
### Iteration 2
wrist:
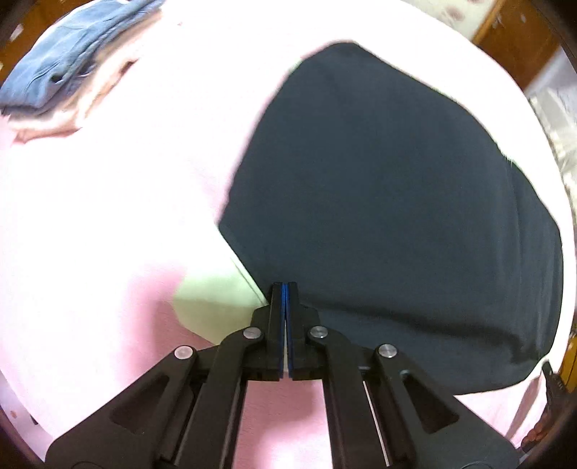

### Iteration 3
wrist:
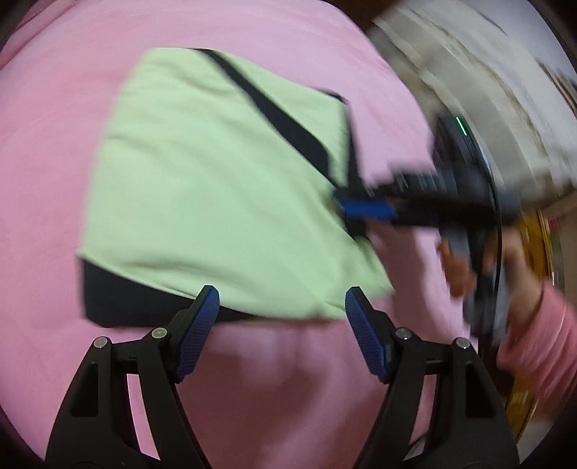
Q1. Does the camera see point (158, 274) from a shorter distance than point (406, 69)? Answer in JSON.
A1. {"estimate": true}

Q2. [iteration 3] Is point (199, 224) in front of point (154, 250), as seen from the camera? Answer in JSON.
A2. {"estimate": false}

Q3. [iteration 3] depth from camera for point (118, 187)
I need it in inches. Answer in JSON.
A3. {"estimate_in": 5.9}

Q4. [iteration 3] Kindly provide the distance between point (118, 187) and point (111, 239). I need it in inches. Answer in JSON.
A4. {"estimate_in": 1.9}

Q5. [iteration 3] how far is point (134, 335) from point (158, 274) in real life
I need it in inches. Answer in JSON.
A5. {"estimate_in": 2.2}

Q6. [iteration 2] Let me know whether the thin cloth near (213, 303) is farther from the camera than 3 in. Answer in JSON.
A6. {"estimate": true}

